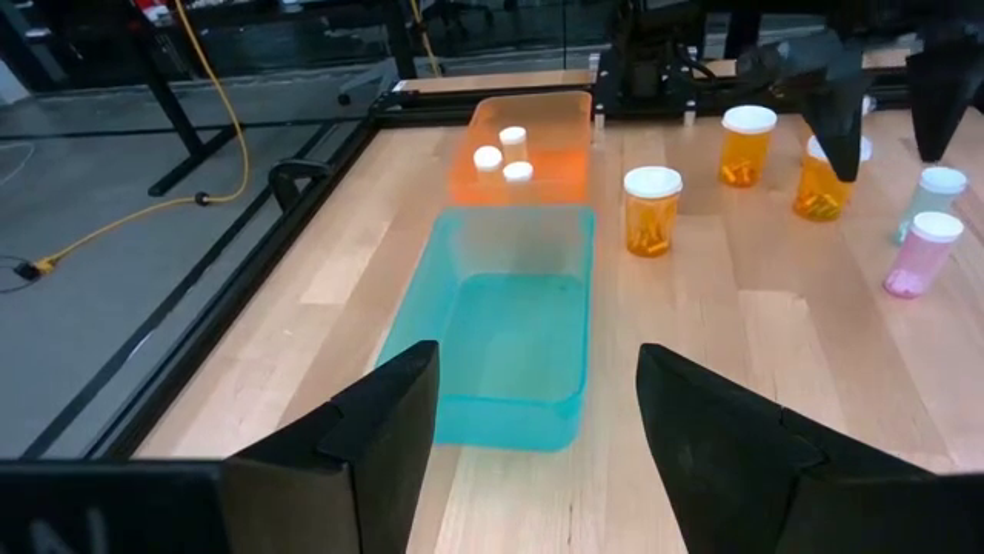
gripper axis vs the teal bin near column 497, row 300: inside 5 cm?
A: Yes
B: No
B
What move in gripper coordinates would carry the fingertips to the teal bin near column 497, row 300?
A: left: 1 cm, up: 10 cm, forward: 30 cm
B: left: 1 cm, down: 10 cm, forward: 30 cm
B
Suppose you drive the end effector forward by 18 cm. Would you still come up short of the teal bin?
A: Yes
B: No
A
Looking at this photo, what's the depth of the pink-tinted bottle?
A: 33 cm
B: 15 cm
A
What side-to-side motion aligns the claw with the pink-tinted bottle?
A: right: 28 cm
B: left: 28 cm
A
